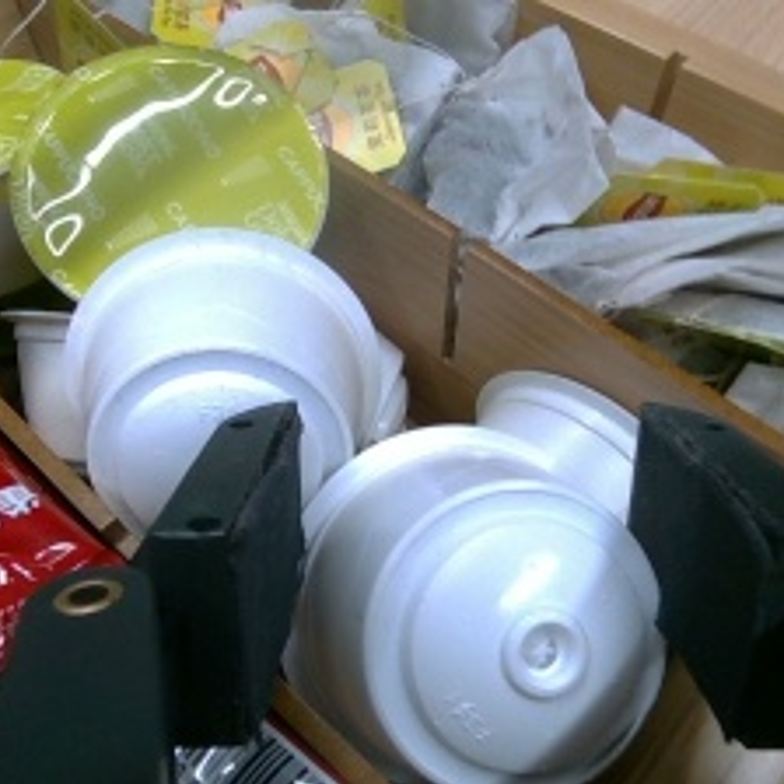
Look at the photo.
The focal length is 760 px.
Query: Estimate the real-world distance between the lid located at (173, 145) and the white cup located at (477, 649). Reply in plain English.
Result: The lid located at (173, 145) and the white cup located at (477, 649) are 98 mm apart.
Query: Set the gripper width for the white cup located at (477, 649): how wide is it? Reply in plain English.
Result: To grasp the white cup located at (477, 649), the gripper must open about 44 mm.
Query: For this photo, is the white cup located at (477, 649) or the lid located at (173, 145) closer to the camera? Reply in plain English.
Result: In the comparison between the white cup located at (477, 649) and the lid located at (173, 145), the closer to the camera is the white cup.
